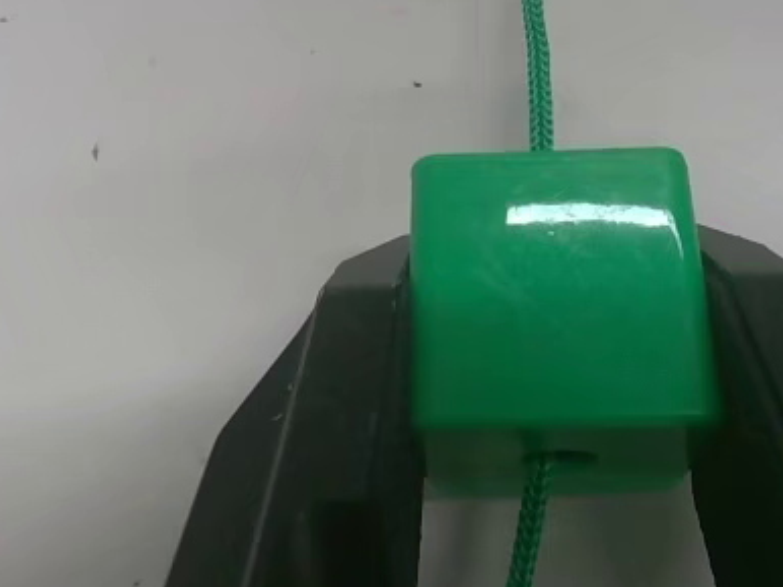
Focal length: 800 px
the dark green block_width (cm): 2.7
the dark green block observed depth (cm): 7.4
